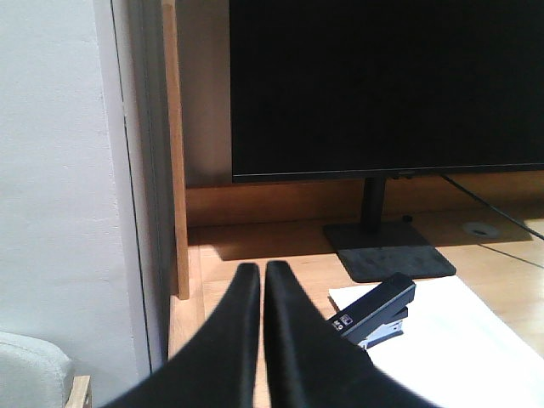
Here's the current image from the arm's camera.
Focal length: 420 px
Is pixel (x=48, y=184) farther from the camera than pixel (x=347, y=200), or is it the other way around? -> Pixel (x=347, y=200).
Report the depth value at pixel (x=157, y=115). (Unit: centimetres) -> About 76.4cm.
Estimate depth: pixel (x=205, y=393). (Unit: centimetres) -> About 6.0cm.
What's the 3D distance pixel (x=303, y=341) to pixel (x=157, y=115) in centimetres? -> About 73.3cm.
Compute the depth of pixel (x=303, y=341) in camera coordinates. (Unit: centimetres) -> About 7.7cm.
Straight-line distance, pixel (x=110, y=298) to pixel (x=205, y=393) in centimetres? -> About 56.4cm.
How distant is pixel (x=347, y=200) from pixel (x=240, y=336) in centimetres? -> About 78.8cm.
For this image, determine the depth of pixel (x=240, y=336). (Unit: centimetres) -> About 7.9cm.
